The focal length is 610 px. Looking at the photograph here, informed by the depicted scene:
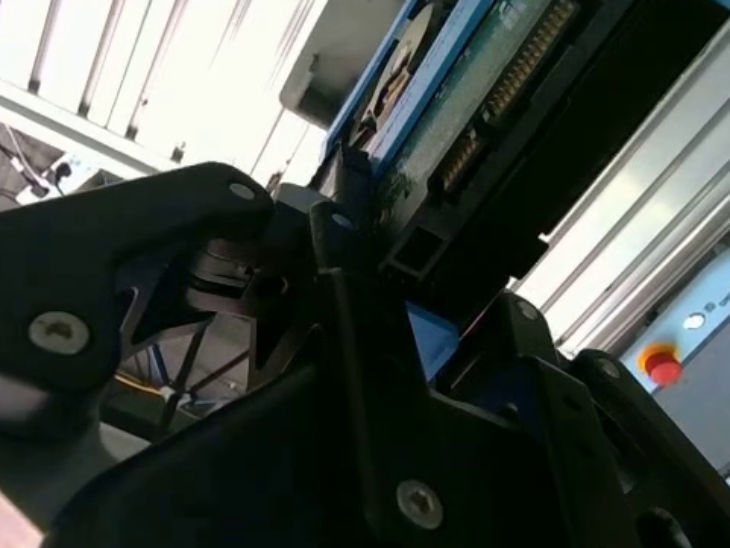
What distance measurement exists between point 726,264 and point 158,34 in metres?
0.49

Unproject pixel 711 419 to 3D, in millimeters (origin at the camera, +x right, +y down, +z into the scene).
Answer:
(348, 146, 609)

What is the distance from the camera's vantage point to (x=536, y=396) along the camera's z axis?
0.10 m

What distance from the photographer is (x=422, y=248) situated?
11.3 centimetres

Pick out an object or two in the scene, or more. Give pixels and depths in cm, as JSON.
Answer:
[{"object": "disk", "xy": [487, 69], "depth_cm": 11.2}]

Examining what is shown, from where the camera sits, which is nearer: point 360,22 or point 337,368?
point 337,368

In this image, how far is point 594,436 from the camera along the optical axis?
0.300 ft

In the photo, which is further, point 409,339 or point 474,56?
point 474,56

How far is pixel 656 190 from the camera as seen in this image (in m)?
0.50

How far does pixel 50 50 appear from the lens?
44.7 cm

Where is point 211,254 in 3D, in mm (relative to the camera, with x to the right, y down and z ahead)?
(-27, -4, 106)

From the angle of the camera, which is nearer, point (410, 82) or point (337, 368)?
point (337, 368)

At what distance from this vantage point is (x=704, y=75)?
0.45 meters

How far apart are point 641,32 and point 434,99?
51 mm

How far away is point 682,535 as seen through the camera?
0.314ft

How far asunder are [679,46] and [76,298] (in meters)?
0.10

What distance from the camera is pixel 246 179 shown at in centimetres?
11.4

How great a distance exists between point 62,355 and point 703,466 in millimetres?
100
